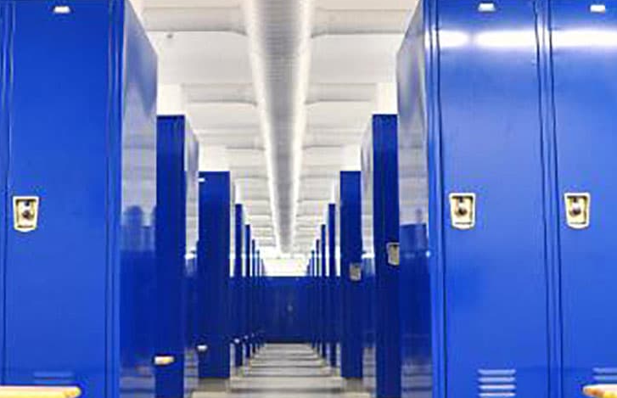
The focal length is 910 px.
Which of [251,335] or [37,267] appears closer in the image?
[37,267]

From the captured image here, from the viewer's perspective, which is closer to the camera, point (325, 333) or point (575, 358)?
point (575, 358)

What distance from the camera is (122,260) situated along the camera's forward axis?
4.84 m

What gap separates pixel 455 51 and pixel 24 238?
255 centimetres

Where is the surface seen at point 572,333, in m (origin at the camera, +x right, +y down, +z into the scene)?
(1.41, 0.72, 4.86)

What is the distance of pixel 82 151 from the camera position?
4.84 metres

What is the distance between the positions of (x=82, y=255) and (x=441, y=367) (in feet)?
6.55

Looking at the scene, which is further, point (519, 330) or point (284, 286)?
point (284, 286)

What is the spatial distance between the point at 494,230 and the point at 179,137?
3.90 metres

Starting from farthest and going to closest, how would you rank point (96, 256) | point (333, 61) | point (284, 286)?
1. point (284, 286)
2. point (333, 61)
3. point (96, 256)

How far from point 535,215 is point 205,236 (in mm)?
6402

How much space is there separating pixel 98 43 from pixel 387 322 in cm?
395

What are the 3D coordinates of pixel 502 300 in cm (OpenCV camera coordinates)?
(104, 55, 487)

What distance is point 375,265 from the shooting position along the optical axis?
807cm

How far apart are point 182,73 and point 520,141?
7843 millimetres

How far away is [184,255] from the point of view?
26.6ft

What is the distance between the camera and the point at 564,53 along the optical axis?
5.08m

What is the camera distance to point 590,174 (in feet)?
16.3

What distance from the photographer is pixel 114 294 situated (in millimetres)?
4754

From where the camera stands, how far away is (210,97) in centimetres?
1243

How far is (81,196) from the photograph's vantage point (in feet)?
15.8

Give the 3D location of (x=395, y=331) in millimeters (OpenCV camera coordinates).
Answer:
(746, 1144, 7810)

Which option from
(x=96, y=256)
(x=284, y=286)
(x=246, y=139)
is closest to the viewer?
(x=96, y=256)
